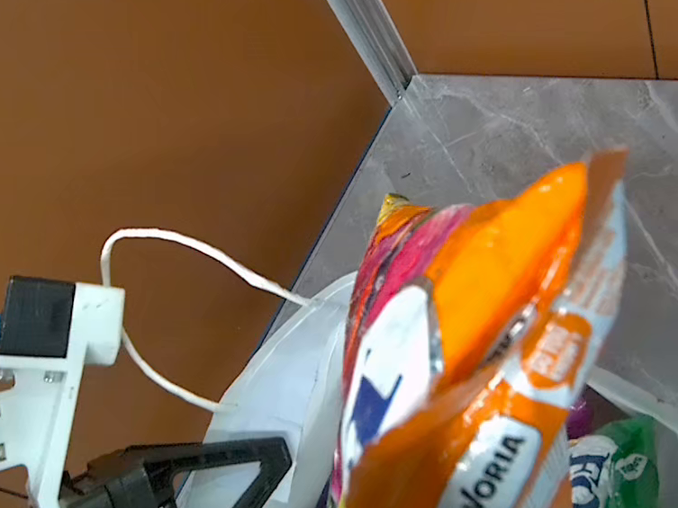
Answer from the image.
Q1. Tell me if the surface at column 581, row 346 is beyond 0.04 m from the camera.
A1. Yes

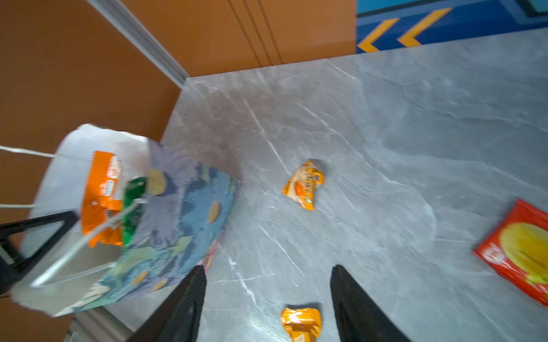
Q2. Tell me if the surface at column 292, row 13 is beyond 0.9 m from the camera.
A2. No

